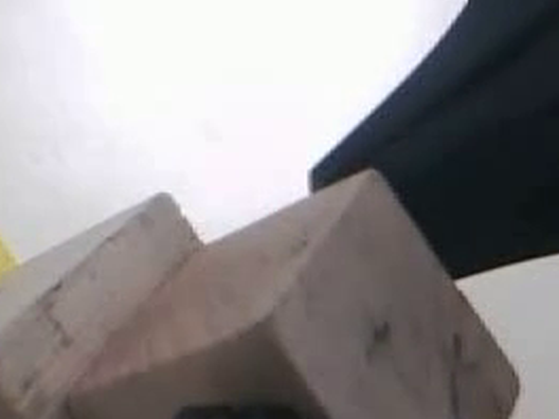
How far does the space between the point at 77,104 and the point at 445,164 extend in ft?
0.92

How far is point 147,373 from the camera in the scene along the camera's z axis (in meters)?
0.13

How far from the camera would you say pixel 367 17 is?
0.66m

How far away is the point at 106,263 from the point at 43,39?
302mm

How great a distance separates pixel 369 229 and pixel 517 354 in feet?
1.73

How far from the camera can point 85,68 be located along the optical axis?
45.1 cm

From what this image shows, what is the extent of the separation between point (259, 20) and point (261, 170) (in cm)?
9.7

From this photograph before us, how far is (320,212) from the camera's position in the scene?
150 mm

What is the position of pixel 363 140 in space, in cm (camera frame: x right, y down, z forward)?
(1.5, -1.3, 19.3)

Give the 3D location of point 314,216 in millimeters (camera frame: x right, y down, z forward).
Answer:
(5, 1, 150)

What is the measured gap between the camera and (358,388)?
13.0cm

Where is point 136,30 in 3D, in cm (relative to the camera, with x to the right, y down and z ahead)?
(-6.7, -8.4, 48.7)

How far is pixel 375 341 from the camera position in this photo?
0.449 ft

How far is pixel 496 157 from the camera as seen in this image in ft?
0.62

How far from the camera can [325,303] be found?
0.431 ft

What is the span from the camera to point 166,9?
0.51 m
